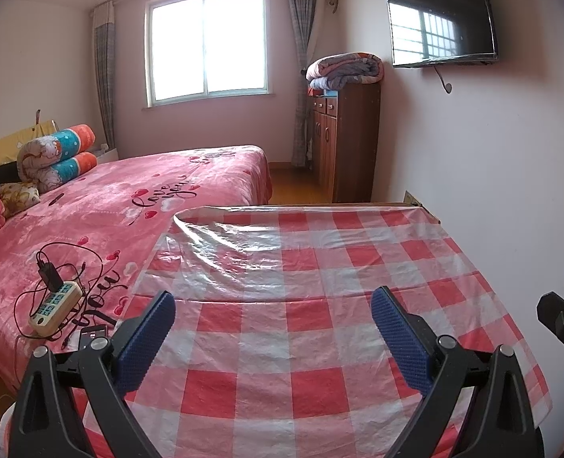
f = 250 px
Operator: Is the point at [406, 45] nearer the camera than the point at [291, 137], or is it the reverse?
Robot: the point at [406, 45]
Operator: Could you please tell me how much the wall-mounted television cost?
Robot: I'm sorry, but the photo can't show what the television cost.
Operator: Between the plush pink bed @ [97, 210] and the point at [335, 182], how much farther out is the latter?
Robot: 88.2 cm
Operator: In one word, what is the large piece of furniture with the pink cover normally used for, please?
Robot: Sleeping
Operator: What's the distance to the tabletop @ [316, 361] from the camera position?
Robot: 24.4 cm
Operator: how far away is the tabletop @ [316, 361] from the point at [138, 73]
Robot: 311.7 cm
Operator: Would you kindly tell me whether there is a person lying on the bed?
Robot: No, nobody is there.
